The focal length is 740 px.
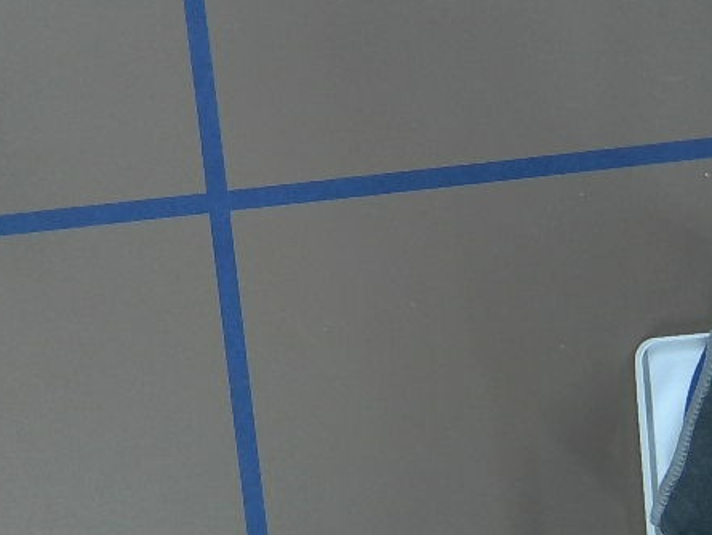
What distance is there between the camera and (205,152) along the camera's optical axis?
14.52 inches

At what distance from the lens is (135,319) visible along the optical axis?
372 millimetres

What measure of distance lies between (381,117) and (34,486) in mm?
250

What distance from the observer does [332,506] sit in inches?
14.79

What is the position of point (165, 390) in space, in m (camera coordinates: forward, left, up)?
(0.373, 0.094, -0.061)

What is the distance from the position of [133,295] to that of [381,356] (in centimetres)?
12.6

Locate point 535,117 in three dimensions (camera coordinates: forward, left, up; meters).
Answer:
(0.368, -0.089, 0.075)

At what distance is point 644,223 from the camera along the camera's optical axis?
0.370 m

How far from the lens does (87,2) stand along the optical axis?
1.202 feet

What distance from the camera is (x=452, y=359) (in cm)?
37.2

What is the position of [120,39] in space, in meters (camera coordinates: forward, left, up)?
(0.367, 0.114, 0.111)

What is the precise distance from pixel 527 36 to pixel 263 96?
13.4 centimetres

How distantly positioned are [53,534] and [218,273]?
0.153 metres

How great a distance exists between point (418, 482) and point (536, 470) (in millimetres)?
60

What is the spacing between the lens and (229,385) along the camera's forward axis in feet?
1.225

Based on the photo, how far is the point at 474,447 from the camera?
0.374m

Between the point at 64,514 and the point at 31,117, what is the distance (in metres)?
0.196

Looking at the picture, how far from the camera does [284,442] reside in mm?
374
